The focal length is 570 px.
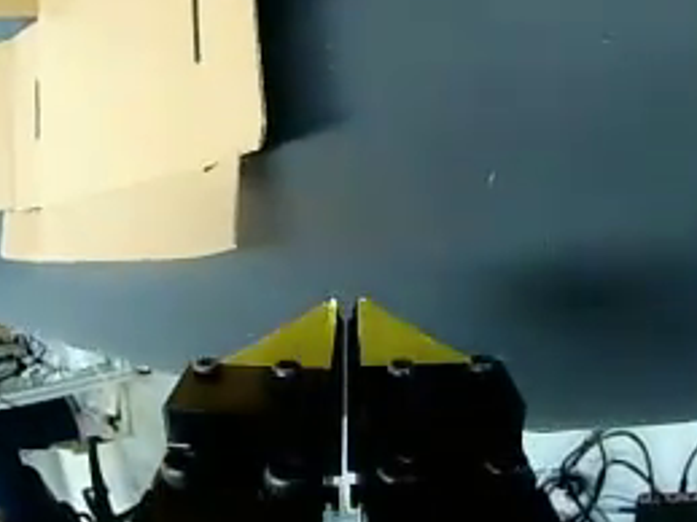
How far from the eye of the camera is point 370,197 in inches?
7.47

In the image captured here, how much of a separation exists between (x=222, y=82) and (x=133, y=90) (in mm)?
75

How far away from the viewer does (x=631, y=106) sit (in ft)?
0.440

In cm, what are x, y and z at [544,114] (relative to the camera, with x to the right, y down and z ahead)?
(5.6, -3.9, 14.9)

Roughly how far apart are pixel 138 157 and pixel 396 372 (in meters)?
0.226

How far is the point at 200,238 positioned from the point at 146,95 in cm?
8.3

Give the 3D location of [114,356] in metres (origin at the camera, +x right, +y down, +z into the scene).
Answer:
(-0.137, 0.063, 0.318)

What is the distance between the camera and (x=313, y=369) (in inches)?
3.59

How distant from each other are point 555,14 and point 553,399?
0.113 m

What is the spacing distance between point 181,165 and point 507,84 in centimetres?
15.5

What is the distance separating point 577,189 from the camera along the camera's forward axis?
0.148 metres

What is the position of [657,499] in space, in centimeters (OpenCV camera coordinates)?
(47.1, 41.1, 75.1)

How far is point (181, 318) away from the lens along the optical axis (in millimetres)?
267

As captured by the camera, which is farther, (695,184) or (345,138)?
(345,138)

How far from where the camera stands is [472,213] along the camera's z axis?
169 mm

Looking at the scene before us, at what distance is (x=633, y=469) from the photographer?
77.3 centimetres

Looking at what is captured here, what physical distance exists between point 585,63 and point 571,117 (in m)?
0.015

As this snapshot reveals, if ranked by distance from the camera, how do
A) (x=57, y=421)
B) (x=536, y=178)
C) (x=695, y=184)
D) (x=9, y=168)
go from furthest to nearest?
1. (x=57, y=421)
2. (x=9, y=168)
3. (x=536, y=178)
4. (x=695, y=184)

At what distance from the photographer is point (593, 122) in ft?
0.463

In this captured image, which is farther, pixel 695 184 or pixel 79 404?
pixel 79 404

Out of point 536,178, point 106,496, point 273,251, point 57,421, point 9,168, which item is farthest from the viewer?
point 106,496

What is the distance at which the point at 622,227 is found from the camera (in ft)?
0.465

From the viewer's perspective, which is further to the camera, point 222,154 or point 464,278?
point 222,154
